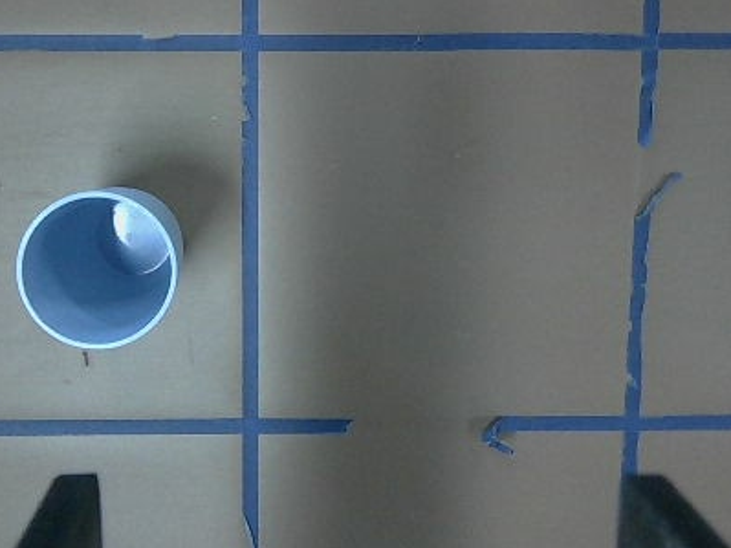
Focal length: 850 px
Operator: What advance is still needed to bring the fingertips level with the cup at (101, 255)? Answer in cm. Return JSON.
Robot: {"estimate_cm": 35.8}
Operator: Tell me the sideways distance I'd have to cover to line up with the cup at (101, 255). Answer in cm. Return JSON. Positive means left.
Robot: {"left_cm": 12.9}
